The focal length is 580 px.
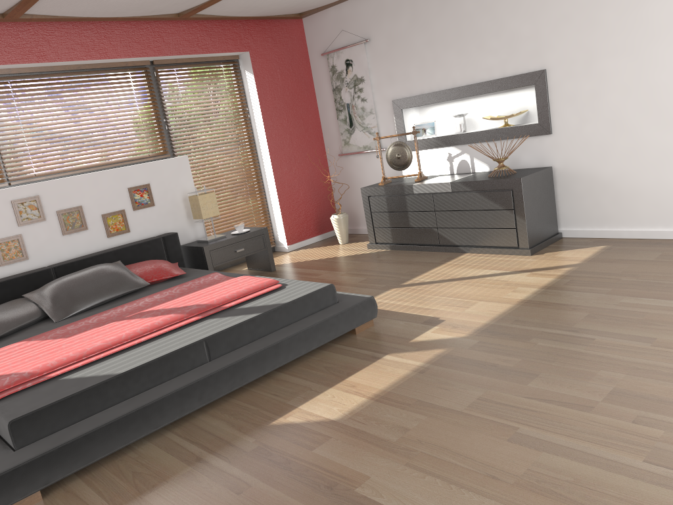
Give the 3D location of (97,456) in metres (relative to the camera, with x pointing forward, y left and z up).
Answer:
(2.43, 1.00, -0.85)

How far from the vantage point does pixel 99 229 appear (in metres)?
4.83

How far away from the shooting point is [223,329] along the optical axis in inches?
119

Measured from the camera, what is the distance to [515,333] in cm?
309

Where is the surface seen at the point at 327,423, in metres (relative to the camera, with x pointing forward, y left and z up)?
(2.50, 0.04, -0.73)

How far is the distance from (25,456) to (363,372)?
5.00 feet

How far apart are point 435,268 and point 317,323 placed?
166 cm

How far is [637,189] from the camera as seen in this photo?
14.3ft

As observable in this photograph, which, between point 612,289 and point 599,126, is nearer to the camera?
point 612,289

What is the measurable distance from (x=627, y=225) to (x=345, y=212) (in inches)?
107

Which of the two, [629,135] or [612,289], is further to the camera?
[629,135]

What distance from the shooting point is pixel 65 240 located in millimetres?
4650

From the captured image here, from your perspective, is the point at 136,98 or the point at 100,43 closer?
the point at 100,43

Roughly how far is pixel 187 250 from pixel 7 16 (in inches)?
87.2

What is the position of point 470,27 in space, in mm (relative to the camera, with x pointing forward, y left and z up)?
(4970, -1141, 1920)

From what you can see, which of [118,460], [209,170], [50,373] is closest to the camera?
[118,460]

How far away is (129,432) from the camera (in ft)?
8.24

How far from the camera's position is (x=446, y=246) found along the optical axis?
5078mm

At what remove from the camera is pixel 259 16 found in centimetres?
561

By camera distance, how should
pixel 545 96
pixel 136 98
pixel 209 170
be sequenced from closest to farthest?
1. pixel 545 96
2. pixel 136 98
3. pixel 209 170

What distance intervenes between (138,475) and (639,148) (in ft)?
12.9

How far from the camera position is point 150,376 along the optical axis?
8.98 ft

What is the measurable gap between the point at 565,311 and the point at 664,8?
89.6 inches
